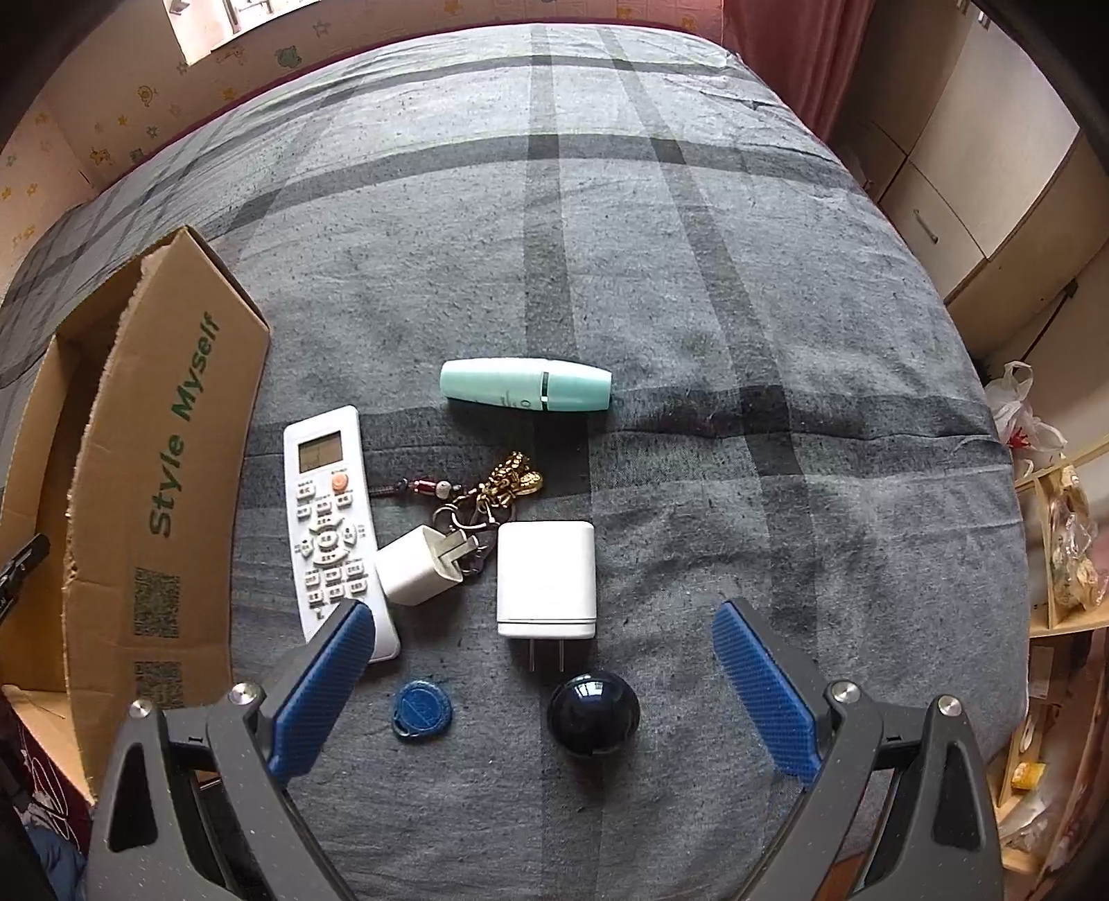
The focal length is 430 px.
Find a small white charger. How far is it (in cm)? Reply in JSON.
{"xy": [420, 563], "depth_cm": 17.5}
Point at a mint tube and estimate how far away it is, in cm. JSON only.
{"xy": [527, 385], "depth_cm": 20.4}
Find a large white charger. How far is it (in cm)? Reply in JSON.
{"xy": [546, 579], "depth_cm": 17.5}
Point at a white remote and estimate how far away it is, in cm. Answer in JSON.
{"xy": [333, 520], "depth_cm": 19.1}
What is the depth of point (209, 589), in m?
0.17
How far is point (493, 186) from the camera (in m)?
0.28
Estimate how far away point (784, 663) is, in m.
0.08
